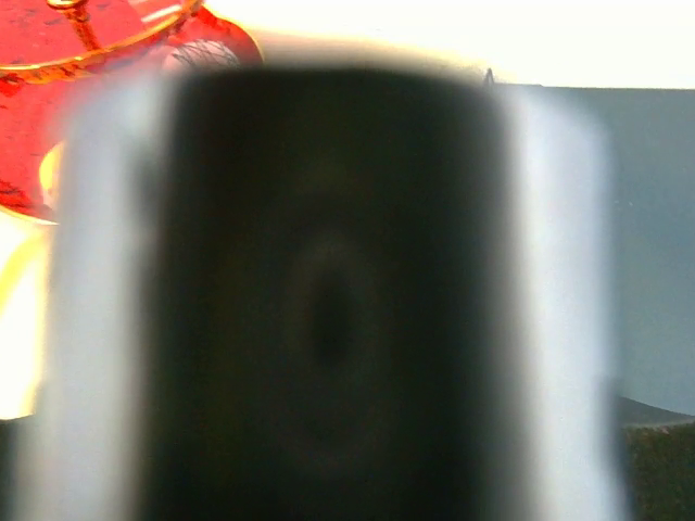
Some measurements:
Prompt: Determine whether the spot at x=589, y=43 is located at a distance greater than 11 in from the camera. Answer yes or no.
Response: Yes

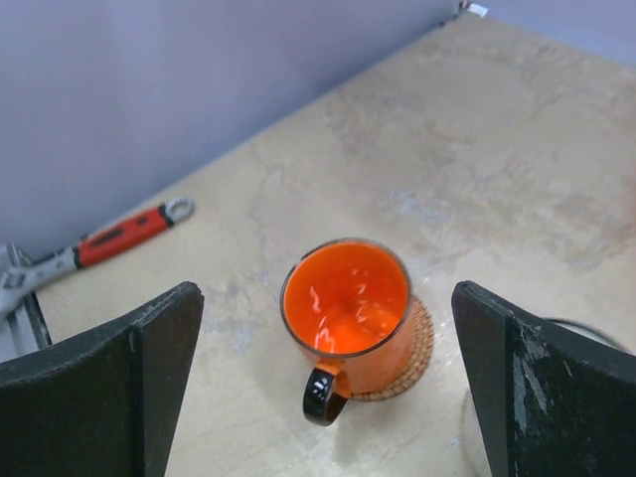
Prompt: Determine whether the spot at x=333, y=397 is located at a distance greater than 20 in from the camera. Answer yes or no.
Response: No

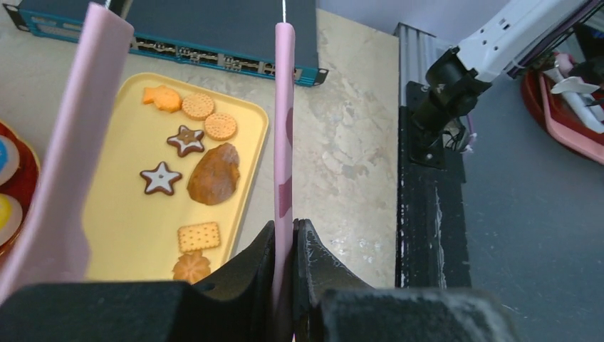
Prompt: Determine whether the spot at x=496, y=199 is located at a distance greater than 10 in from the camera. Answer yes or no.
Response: Yes

